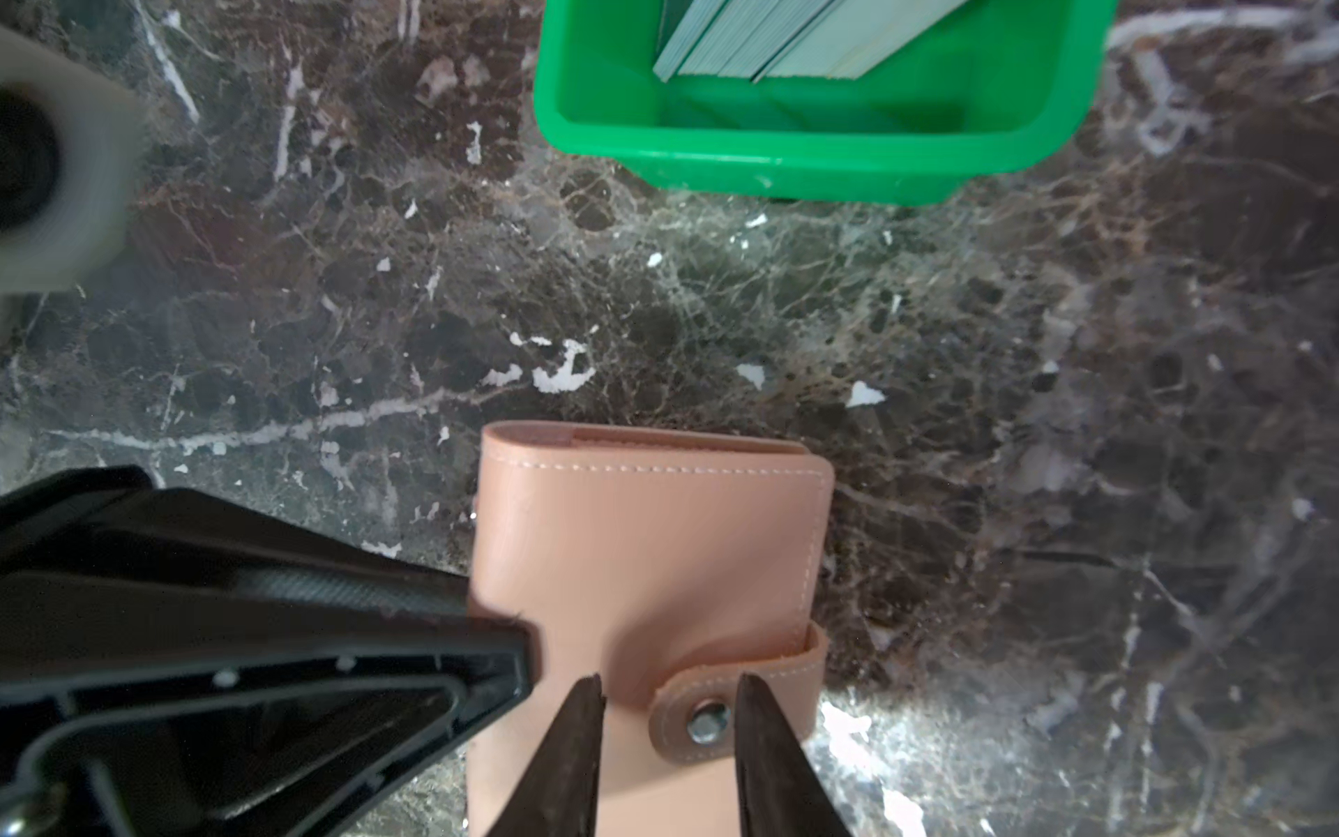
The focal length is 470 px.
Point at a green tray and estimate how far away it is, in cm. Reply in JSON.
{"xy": [978, 100], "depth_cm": 10.3}
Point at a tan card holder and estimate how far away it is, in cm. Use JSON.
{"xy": [648, 542], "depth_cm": 9.4}
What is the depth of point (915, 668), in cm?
11.6
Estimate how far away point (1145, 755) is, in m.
0.102
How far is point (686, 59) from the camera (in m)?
0.114
